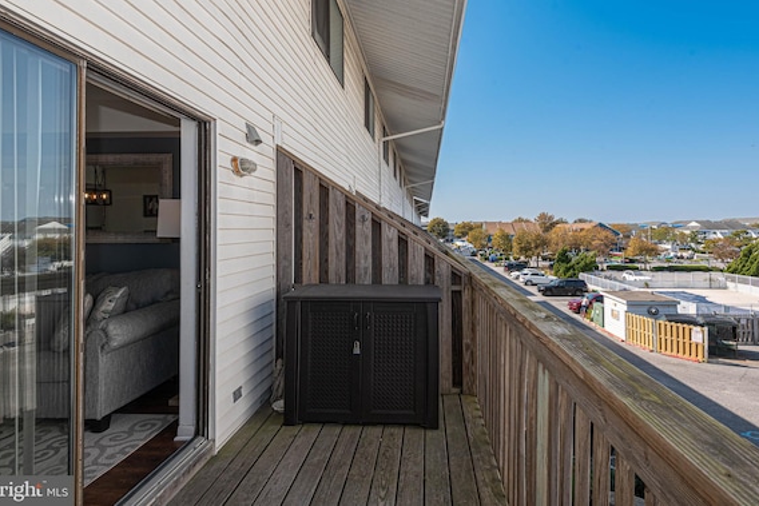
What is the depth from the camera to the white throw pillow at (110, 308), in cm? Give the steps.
Edges: (88, 324), (127, 286)
Actual span across the line of sight ~ 37.8 cm
Span in pixels = sqrt((127 - 88)**2 + (324 - 286)**2) = 54 px
Focal length ~ 440 px
Depth = focal length * actual span / span in pixels = 440 * 37.8 / 54 = 308.0 cm
